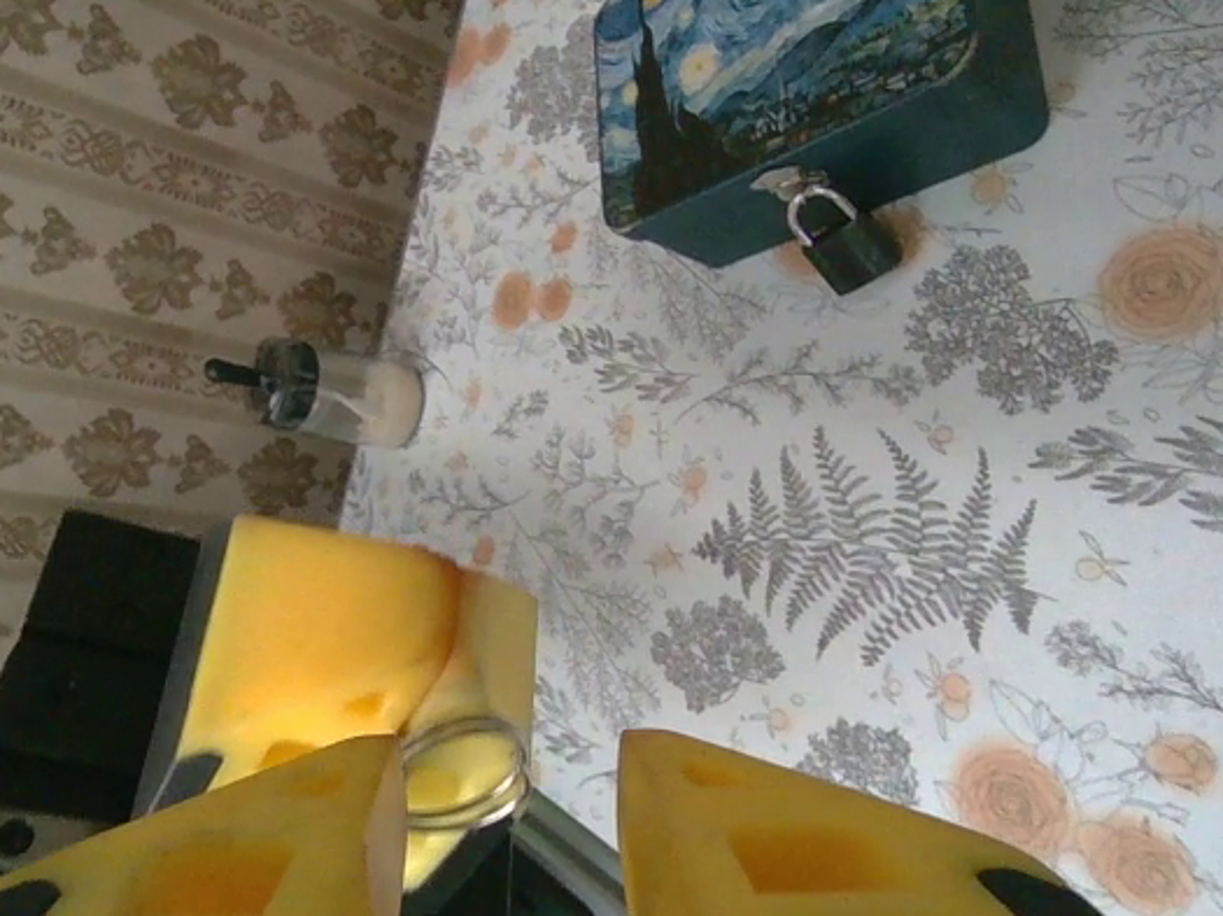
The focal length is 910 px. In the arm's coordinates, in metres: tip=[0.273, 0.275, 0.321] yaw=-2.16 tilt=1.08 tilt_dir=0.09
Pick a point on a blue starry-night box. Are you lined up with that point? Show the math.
Blue starry-night box: at (837, 33)
Spot straight below the gripper: right of the image
Error right in the image ≈ -0.056 m
Error up in the image ≈ 0.258 m
Image right, in the arm's axes = (cos(yaw), sin(yaw)) = (cos(-2.16), sin(-2.16)) = (-0.556, -0.831)
Image up, in the arm's axes = (-sin(yaw), cos(yaw)) = (0.831, -0.556)
Move = error right * image right + error up * image up = -0.056 * (-0.556, -0.831) + 0.258 * (0.831, -0.556) = (0.246, -0.097) m
Target = tip + move = (0.273, 0.275) + (0.246, -0.097) = (0.519, 0.178) m
Length of the move = sqrt(0.246^2 + (-0.097)^2) = 0.264 m
Lined up (within 0.02 m)? 0.264 >= 0.02, so no
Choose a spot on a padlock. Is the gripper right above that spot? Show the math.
Padlock: at (853, 250)
Spot straight below the gripper: right of the image
Error right in the image ≈ -0.090 m
Error up in the image ≈ 0.197 m
Image right, in the arm's axes = (cos(yaw), sin(yaw)) = (cos(-2.16), sin(-2.16)) = (-0.556, -0.831)
Image up, in the arm's axes = (-sin(yaw), cos(yaw)) = (0.831, -0.556)
Move = error right * image right + error up * image up = -0.090 * (-0.556, -0.831) + 0.197 * (0.831, -0.556) = (0.214, -0.035) m
Target = tip + move = (0.273, 0.275) + (0.214, -0.035) = (0.487, 0.240) m
Length of the move = sqrt(0.214^2 + (-0.035)^2) = 0.217 m
Lined up (within 0.02 m)? 0.217 >= 0.02, so no
